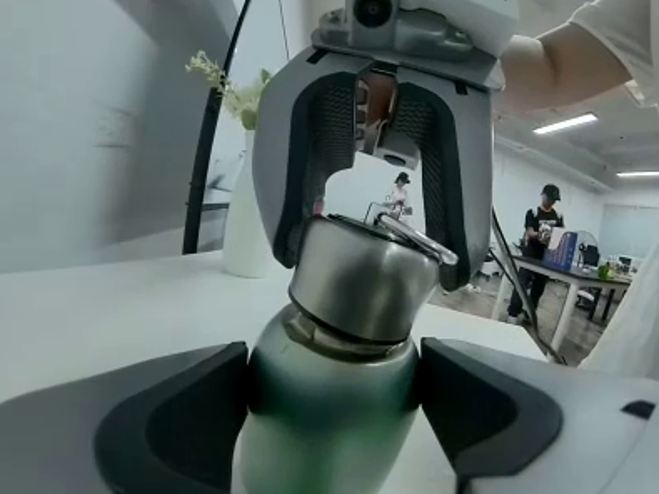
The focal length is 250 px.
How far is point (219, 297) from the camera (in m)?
0.31
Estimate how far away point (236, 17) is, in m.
0.89
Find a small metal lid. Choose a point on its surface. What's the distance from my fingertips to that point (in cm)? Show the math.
Where the fingertips would meet: at (351, 331), depth ≈ 11.0 cm
Small metal lid: at (359, 279), depth ≈ 6.9 cm
Forward = object depth - fingertip depth = 6.9 - 11.0 = -4.1 cm
Right of the fingertips ≈ -0.1 cm
Down from the fingertips ≈ -3.6 cm
Straight-line distance = sqrt(forward^2 + right^2 + down^2) = sqrt((-4.1)^2 + (-0.1)^2 + (-3.6)^2) = 5.5 cm
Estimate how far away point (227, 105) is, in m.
0.39
